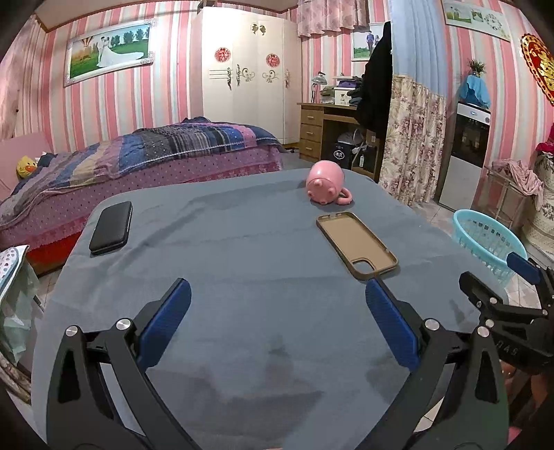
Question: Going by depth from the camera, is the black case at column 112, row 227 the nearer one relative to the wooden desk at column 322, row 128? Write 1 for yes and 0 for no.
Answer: 1

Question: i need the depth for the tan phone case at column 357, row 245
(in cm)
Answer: 30.5

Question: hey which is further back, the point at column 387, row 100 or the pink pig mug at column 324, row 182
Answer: point at column 387, row 100

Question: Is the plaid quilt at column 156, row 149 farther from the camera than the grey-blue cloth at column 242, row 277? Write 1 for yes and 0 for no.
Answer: 1

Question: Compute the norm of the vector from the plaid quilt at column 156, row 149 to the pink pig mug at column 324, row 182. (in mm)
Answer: 1018

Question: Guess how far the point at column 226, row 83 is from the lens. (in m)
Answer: 2.216

